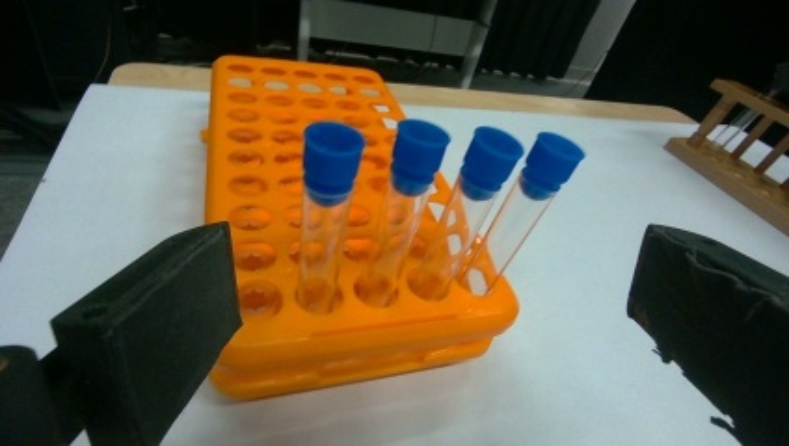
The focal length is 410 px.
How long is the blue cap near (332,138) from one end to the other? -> Roughly 0.9 inches.
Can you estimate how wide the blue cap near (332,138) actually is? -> Roughly 0.6 inches.
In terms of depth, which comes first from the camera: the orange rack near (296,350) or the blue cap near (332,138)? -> The blue cap.
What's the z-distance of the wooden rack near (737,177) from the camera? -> Roughly 16.6 inches.
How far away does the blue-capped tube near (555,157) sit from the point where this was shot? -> Roughly 5.1 inches.
